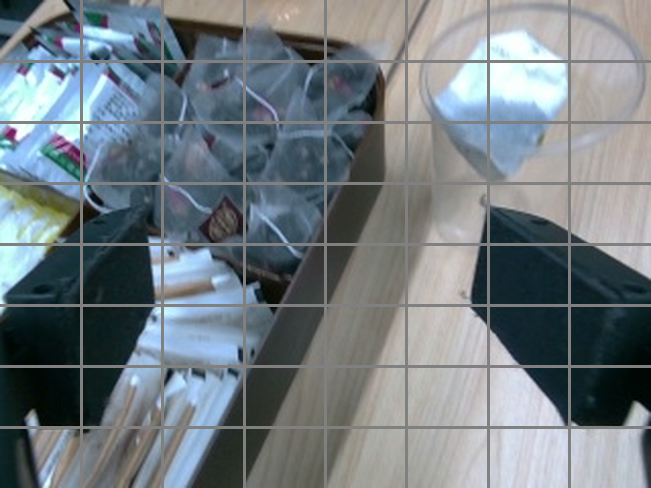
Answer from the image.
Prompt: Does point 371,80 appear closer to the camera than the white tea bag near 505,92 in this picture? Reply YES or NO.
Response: NO.

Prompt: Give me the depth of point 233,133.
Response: Roughly 20.7 centimetres.

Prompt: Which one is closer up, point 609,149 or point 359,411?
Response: Point 359,411.

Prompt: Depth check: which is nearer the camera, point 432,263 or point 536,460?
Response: Point 536,460.

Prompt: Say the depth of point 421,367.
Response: Roughly 20.9 centimetres.

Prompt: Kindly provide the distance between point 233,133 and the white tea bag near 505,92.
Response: Roughly 11.7 centimetres.

